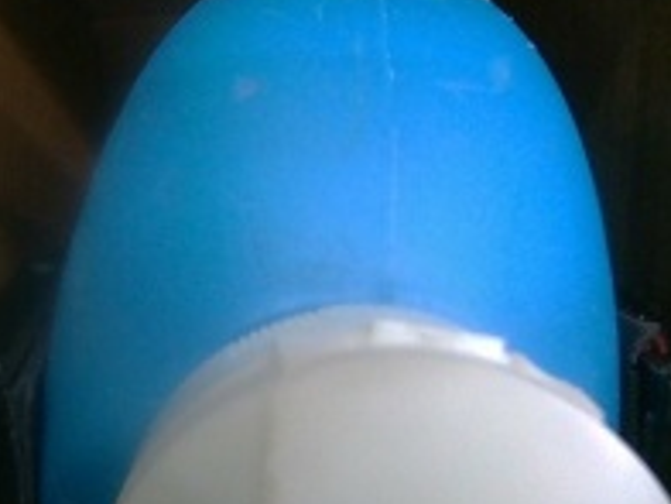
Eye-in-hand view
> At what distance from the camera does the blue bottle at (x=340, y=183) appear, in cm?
7.1 centimetres
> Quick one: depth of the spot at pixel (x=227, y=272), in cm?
6.8 centimetres
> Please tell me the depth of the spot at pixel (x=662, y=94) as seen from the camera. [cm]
8.2 centimetres
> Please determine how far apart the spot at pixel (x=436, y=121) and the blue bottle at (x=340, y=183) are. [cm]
1.2 centimetres
